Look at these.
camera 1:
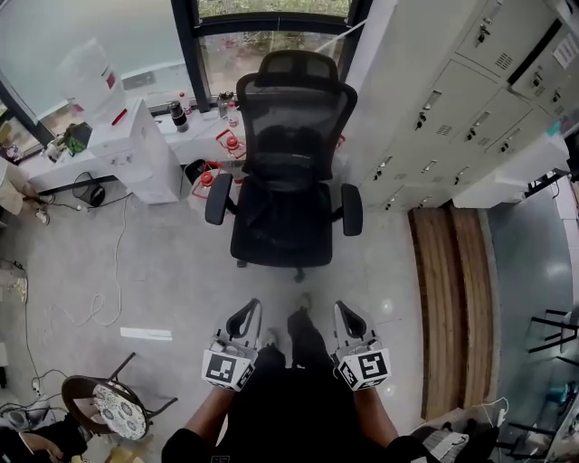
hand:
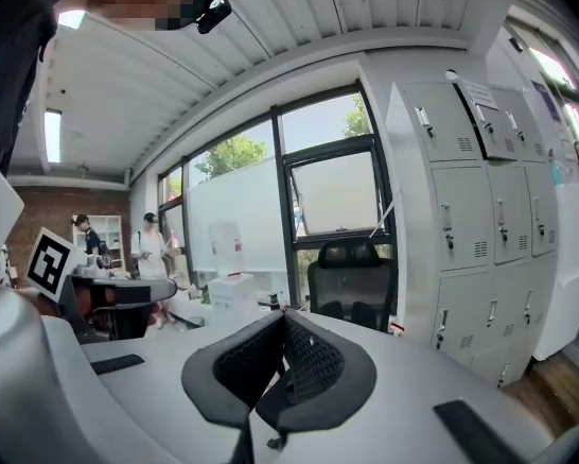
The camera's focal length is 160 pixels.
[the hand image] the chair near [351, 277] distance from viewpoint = 0.87 m
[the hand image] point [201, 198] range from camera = 2.08 m
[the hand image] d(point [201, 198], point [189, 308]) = 1.54 m
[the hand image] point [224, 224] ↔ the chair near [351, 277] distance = 0.99 m
